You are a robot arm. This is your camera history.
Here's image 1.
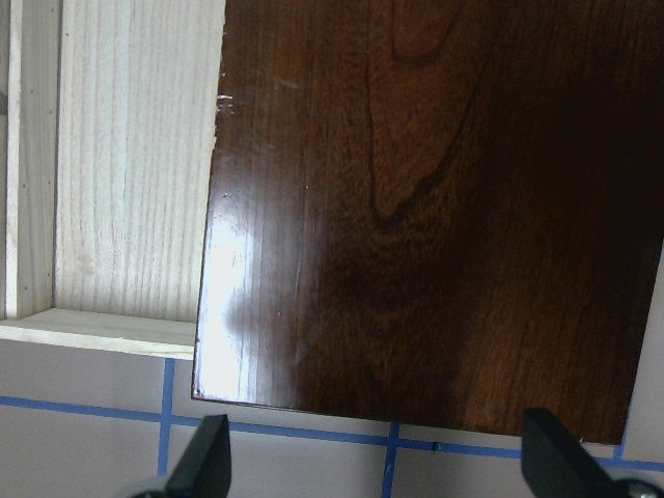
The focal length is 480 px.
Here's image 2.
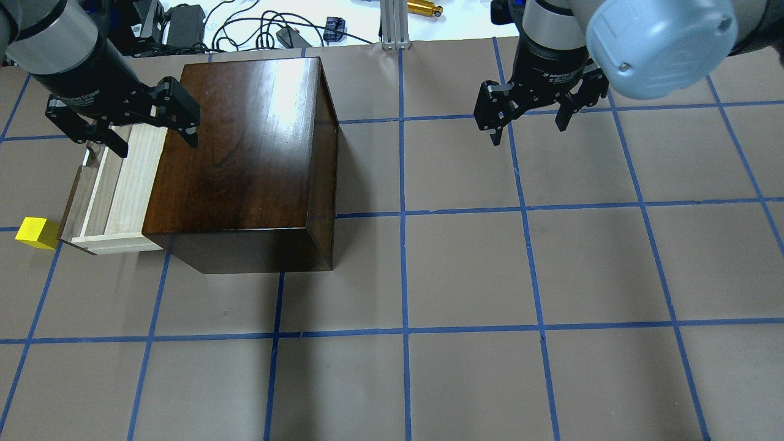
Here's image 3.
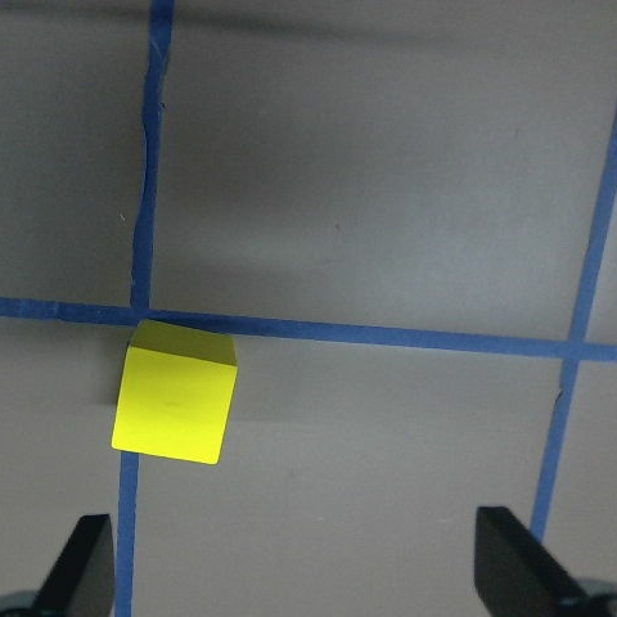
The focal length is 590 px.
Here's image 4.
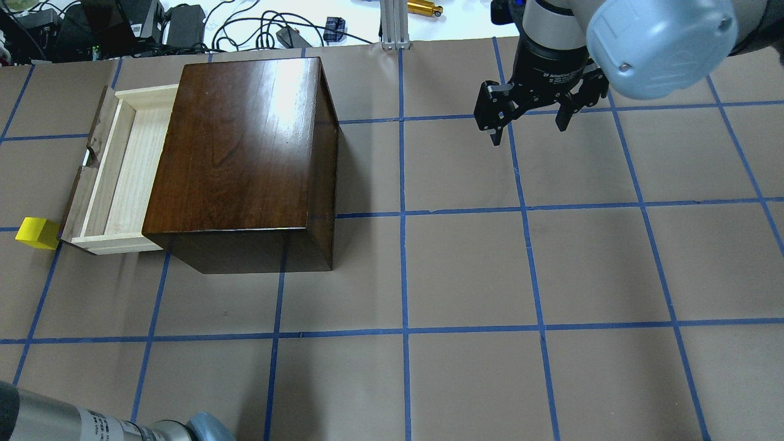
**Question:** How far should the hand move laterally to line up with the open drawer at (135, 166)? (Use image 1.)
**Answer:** 178 mm to the left.

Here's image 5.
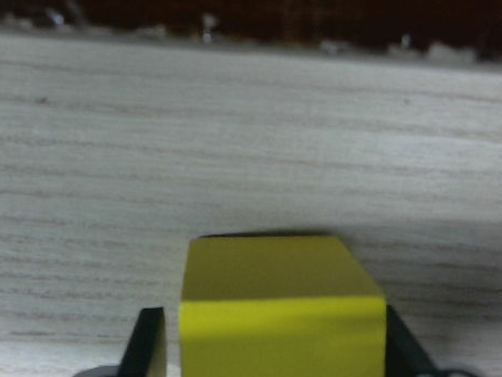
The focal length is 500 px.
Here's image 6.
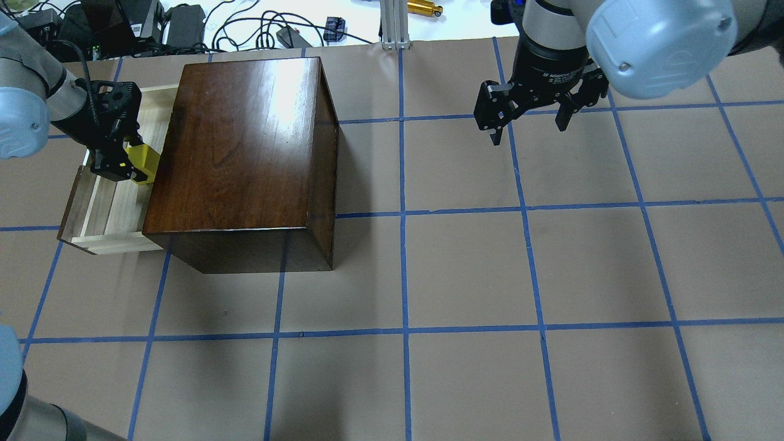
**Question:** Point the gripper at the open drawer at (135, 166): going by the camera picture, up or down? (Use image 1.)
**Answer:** Up.

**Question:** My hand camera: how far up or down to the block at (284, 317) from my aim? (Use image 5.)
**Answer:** 27 mm up.

